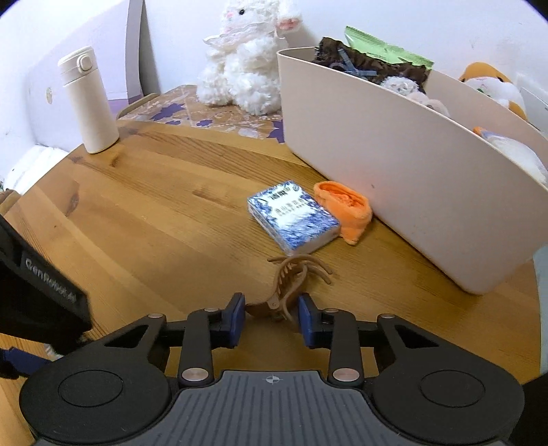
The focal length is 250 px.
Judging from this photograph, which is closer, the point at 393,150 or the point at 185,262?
the point at 393,150

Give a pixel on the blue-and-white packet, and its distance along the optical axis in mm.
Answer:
[294, 216], 192 mm

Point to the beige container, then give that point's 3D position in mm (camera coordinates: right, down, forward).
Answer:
(394, 165), at (88, -54, 162)

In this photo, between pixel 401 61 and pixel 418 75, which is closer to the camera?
pixel 418 75

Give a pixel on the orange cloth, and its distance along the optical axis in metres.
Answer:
(346, 206), 0.189 metres

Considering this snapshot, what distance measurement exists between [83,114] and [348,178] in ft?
1.258

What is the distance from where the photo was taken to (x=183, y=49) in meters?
0.446

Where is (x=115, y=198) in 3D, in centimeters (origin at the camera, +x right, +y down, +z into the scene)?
(-18.0, -5.0, 25.6)

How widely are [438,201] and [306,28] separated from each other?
0.389 metres

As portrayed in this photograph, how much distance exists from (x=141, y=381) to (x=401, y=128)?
18.0 cm

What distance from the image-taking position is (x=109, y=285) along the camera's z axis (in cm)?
18.4

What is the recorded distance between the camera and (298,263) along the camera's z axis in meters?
0.151

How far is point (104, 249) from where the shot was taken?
0.684 ft

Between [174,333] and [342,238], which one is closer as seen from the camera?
[174,333]

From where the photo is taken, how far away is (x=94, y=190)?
270mm

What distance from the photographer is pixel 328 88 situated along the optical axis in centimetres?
16.1

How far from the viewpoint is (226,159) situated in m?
0.288

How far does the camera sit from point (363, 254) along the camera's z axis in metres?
0.196

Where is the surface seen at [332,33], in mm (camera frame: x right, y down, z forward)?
(105, -350, 317)

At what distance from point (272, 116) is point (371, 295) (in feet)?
0.998
